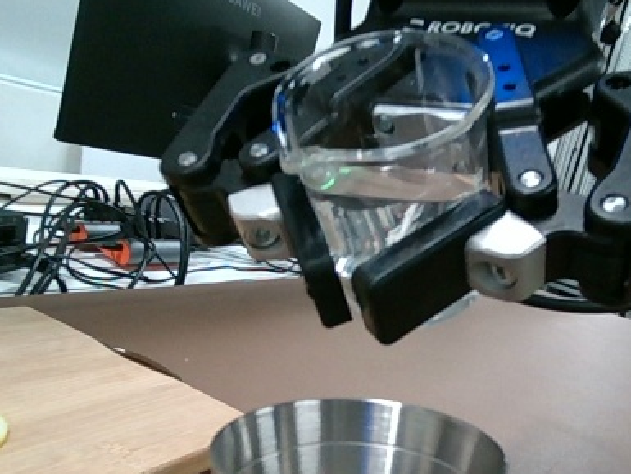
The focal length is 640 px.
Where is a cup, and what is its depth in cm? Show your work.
Position in the image: (381, 125)
Edge pixels: (303, 181), (494, 77)
Size in the image = √((494 - 303)² + (181 - 77)²) = 217 px
True size ≈ 5.7 cm
Depth = focal length × true size / size in the image = 640 × 5.7 / 217 = 16.8 cm
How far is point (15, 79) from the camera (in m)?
2.113
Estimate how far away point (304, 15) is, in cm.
119.5
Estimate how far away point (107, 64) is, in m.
0.844
